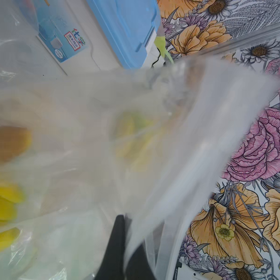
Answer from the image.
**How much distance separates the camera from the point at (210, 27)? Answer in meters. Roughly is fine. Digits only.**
0.65

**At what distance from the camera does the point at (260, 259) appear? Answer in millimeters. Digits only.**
653

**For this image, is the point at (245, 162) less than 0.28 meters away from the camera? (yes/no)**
No

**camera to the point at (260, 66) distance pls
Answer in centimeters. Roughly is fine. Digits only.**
69

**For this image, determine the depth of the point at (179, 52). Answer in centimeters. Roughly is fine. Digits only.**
79

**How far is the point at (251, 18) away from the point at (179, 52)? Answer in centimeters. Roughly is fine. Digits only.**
28

